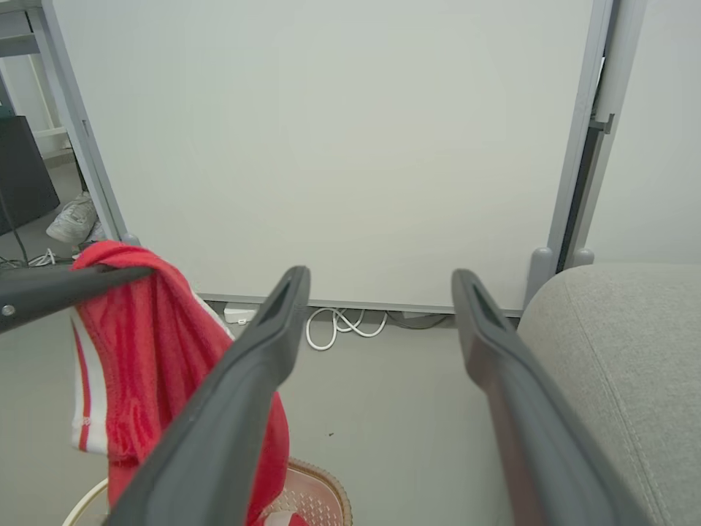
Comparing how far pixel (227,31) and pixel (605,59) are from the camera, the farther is pixel (227,31).
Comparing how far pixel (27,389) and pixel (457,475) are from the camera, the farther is pixel (27,389).
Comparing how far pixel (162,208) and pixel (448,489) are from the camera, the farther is pixel (162,208).
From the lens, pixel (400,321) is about 0.89 meters away.
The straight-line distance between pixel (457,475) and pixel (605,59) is 0.71 meters.
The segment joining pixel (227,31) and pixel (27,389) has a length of 0.84 meters.
